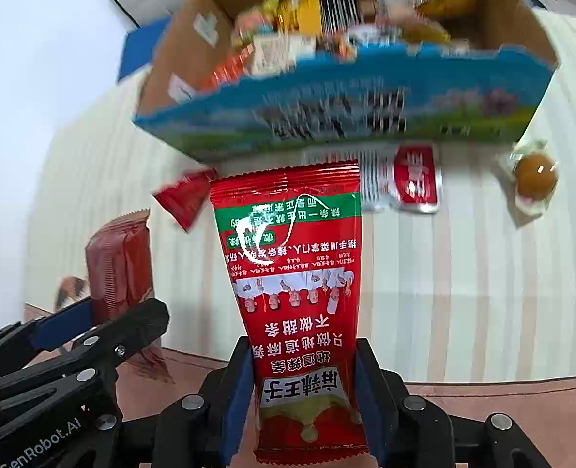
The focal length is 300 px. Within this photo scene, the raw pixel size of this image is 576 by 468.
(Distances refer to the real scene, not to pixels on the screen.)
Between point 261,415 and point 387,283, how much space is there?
0.686 ft

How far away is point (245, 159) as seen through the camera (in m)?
0.355

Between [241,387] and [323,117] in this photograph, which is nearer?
[241,387]

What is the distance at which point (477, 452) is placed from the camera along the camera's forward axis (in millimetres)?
51

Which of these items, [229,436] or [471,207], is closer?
[229,436]

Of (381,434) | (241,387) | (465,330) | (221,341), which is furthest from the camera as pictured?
(221,341)

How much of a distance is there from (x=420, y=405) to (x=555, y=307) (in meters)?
0.277

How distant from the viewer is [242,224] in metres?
0.099

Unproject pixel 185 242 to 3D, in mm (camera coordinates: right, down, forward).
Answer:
(-132, 9, 373)

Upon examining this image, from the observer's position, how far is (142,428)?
0.203 feet

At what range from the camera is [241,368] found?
9.0 centimetres

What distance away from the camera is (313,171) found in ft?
0.324

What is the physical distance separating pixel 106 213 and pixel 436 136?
51.4cm

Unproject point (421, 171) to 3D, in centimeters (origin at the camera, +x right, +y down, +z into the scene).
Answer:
(13.6, -6.7, 28.2)

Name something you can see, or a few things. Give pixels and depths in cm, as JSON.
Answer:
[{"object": "tall red snack pouch", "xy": [299, 308], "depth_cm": 10.0}]

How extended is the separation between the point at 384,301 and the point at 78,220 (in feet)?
1.885

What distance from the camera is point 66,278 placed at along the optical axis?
0.483 m

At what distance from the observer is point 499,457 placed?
0.042m
